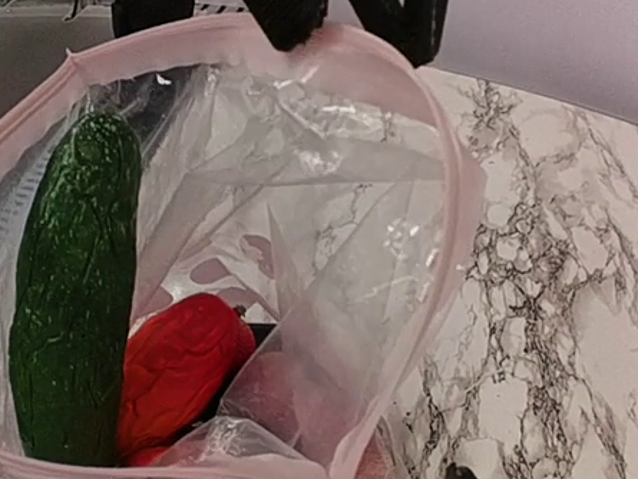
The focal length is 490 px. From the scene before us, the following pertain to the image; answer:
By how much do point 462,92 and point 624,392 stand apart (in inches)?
16.25

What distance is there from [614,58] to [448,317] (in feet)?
1.714

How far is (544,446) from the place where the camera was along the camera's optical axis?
0.328 m

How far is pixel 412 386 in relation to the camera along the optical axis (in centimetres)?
35.8

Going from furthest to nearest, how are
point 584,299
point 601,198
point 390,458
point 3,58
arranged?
point 3,58 → point 601,198 → point 584,299 → point 390,458

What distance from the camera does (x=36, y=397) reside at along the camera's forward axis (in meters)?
0.143

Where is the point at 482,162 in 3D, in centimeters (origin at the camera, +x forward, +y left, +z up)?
(51.8, -17.8, 8.5)

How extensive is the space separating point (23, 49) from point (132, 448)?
0.701 metres

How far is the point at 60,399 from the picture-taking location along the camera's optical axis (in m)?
0.145

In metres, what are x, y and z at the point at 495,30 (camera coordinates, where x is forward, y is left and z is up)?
(0.639, -0.251, 0.302)

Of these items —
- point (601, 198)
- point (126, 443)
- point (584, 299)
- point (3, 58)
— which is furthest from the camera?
point (3, 58)

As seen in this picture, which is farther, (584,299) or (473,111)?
(473,111)

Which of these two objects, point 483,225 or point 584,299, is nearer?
point 584,299

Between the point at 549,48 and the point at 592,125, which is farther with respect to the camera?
the point at 549,48

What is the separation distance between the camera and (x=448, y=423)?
33.9 centimetres

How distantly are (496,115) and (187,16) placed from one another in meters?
0.383

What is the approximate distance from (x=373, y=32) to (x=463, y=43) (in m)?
0.615

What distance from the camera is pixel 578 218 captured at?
1.563 feet

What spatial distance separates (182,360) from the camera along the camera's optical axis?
0.204m

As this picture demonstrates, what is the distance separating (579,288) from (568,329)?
5.0 centimetres

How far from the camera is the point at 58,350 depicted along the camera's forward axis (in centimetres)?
13.9

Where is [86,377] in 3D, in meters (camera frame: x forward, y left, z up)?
(0.148, 0.078, -0.046)

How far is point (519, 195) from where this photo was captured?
0.491 m
